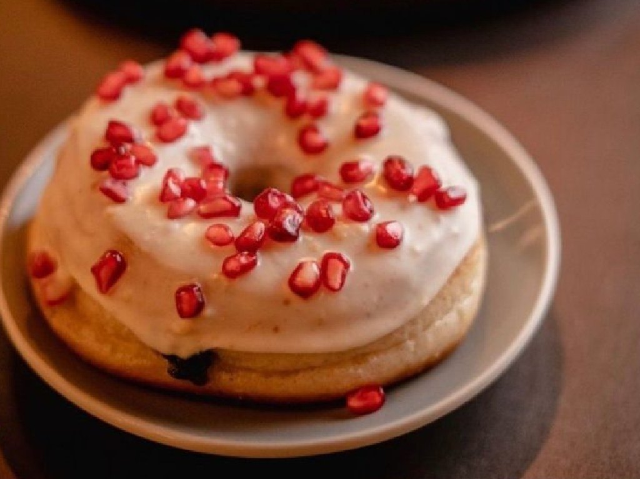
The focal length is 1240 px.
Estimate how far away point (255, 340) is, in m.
0.25
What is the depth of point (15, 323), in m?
0.27
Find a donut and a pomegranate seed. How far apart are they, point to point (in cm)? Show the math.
Donut: pixel (257, 228), depth: about 25.6 cm
Pomegranate seed: pixel (109, 270), depth: about 25.7 cm
Offset across the image: about 3.2 cm
Depth offset = 25.7 - 25.6 = 0.1 cm
Distance = sqrt(offset across the image^2 + depth offset^2) = sqrt(3.2^2 + 0.1^2) = 3.2 cm
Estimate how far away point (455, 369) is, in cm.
26.5
